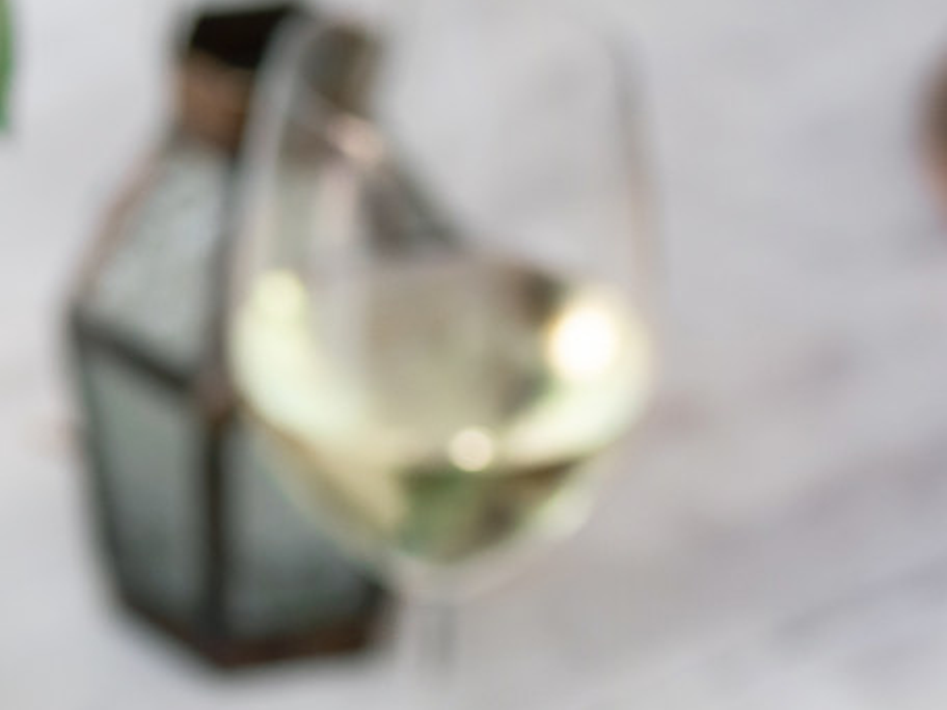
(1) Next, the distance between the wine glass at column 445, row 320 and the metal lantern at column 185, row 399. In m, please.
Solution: 0.049
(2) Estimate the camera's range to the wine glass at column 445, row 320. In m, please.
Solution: 0.654
